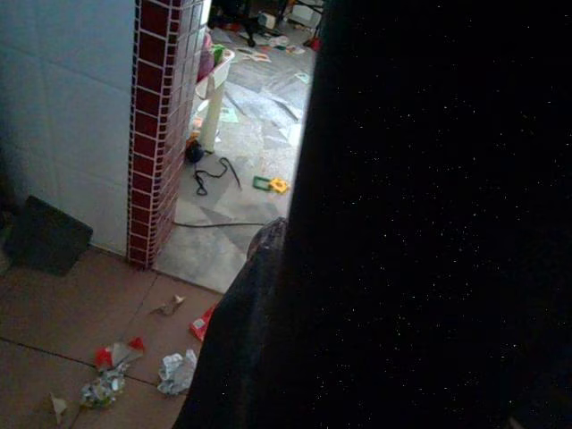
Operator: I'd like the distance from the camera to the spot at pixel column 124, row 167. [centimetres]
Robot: 79.2 centimetres
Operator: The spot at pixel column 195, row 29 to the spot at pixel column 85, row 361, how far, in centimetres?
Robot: 71.7 centimetres
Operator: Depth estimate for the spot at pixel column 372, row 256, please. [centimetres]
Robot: 5.5 centimetres
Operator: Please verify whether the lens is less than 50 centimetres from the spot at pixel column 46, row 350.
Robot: no
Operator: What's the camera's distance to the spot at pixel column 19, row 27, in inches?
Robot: 25.1 inches
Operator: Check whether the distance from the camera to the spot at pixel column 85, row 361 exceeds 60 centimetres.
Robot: yes
